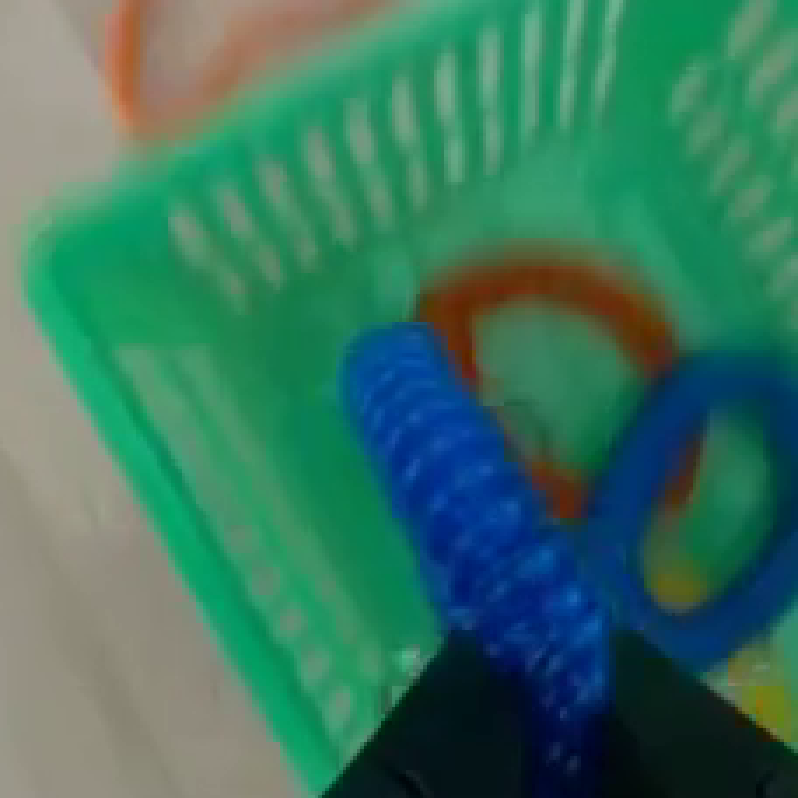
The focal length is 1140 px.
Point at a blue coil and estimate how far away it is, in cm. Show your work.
Position in the image: (512, 596)
Endpoints: (452, 628), (586, 577)
Span in pixels = √((586 - 452)² + (628 - 577)²) = 143 px
True span ≈ 1.2 cm
Depth = focal length × true span / span in pixels = 1140 × 1.2 / 143 = 9.6 cm
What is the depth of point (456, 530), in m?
0.10
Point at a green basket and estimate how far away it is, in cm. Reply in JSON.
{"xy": [638, 103], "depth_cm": 19.6}
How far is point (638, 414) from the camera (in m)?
0.20
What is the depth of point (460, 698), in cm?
8.4
